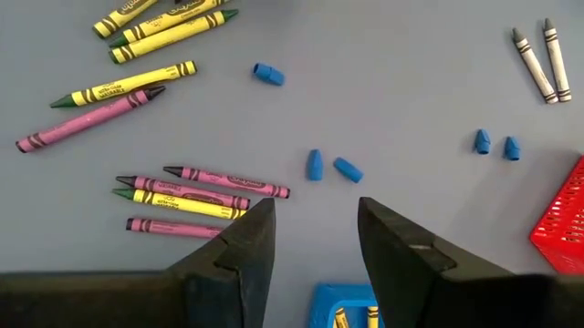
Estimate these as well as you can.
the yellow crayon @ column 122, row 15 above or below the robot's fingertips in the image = Above.
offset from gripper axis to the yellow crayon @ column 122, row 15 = Left: 12.3 centimetres, up: 7.8 centimetres.
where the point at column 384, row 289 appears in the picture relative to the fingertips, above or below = Below.
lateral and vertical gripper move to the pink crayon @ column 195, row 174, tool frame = Left: 7.9 centimetres, down: 2.7 centimetres.
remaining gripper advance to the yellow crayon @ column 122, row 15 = 12.3 centimetres.
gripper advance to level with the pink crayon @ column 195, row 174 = 9.9 centimetres.
